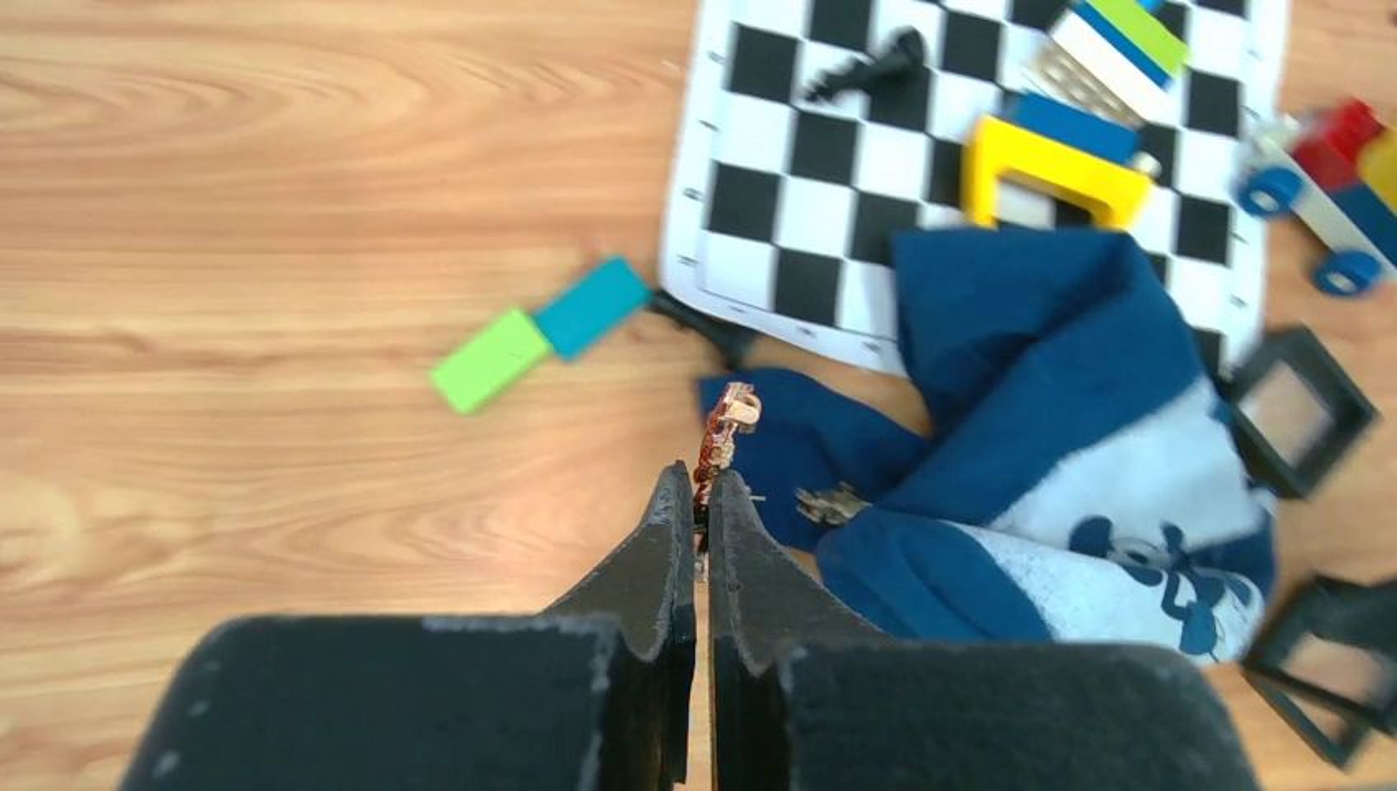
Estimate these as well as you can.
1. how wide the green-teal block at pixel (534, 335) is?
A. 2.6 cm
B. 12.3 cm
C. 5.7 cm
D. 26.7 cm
A
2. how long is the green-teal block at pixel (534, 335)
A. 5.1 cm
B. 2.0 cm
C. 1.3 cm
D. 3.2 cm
A
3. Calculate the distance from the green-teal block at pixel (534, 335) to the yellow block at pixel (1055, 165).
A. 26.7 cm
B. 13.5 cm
A
